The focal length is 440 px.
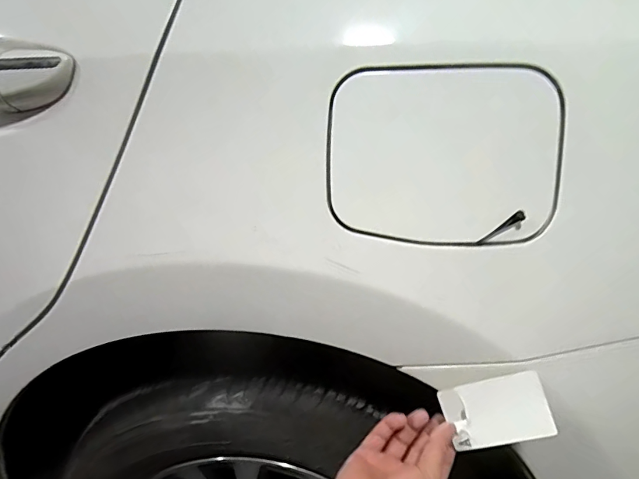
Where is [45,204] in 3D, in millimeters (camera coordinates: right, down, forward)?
(-302, -39, 487)

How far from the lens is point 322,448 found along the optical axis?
508 millimetres

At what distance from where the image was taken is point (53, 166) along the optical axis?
1.472 feet

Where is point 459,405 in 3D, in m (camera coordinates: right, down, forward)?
(0.125, 0.149, 0.395)

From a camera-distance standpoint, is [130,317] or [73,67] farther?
[130,317]

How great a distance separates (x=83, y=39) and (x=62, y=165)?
30.6cm

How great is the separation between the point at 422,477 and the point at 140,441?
355mm

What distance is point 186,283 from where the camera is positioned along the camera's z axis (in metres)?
0.406

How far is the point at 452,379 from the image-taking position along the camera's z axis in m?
0.421

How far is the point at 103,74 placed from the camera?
381 mm

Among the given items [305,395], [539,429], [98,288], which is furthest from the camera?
[305,395]

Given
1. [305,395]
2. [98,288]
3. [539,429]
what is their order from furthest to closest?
[305,395]
[98,288]
[539,429]

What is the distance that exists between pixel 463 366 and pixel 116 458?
17.38 inches

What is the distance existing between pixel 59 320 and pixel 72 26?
427 millimetres

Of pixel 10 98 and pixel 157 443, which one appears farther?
pixel 157 443

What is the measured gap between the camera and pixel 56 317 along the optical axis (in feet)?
1.437

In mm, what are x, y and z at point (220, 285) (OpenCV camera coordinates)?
(-90, 42, 404)

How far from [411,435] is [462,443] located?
0.050 metres

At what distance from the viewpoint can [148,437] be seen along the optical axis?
0.530m

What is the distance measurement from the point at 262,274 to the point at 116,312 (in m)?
0.154

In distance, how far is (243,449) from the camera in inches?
20.47

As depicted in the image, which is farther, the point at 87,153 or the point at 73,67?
the point at 87,153

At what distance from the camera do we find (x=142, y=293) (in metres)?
0.417
